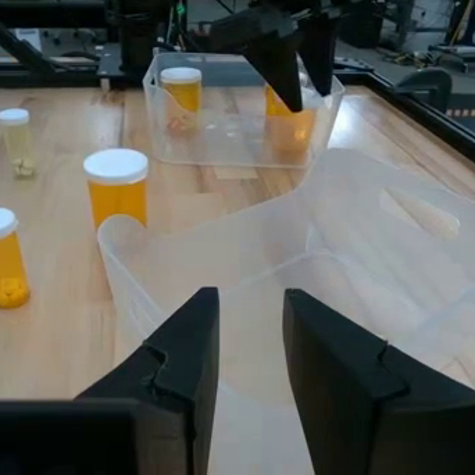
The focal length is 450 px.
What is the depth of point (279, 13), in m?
0.39
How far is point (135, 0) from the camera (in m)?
0.60
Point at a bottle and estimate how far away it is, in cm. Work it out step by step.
Location: (14, 118)
Edge pixels: (11, 109), (29, 176)
Apparent size = √((29 - 11)² + (176 - 109)²) = 69 px
Real size ≈ 6.5 cm
Distance from the camera = focal length × real size / apparent size = 450 × 6.5 / 69 = 42.4 cm
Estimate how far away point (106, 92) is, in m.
0.68
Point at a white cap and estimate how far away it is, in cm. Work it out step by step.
Location: (115, 167)
Edge pixels: (84, 166), (147, 166)
Apparent size = 147 - 84 = 63 px
Real size ≈ 4.4 cm
Distance from the camera = focal length × real size / apparent size = 450 × 4.4 / 63 = 31.4 cm
